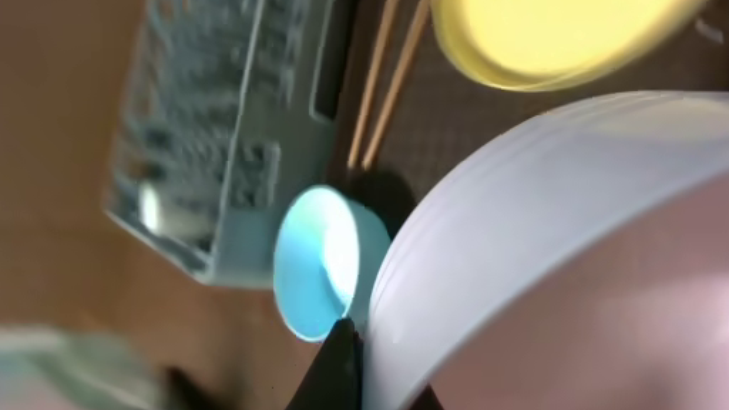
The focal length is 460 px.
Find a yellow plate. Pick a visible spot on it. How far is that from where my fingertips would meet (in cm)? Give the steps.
Where the fingertips would meet: pixel (359, 357), depth ≈ 9.5 cm
Yellow plate: pixel (556, 3), depth ≈ 28.2 cm
Forward = object depth − fingertip depth = 28.2 − 9.5 = 18.7 cm
Right of the fingertips ≈ 12.1 cm
Down from the fingertips ≈ -14.8 cm
Total distance = √(forward² + right² + down²) = √(18.7² + 12.1² + (-14.8)²) = 26.7 cm
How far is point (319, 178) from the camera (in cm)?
44.8
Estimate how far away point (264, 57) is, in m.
0.416
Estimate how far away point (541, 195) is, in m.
0.071
